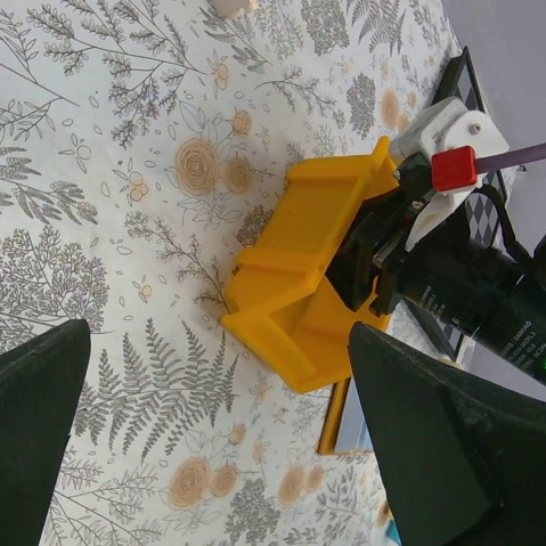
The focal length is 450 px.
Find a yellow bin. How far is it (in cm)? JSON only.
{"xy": [304, 242], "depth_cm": 31.8}
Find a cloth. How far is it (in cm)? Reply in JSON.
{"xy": [79, 159], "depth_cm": 25.1}
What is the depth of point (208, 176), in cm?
31.9
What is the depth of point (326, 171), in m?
0.346
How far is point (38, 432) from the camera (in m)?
0.109
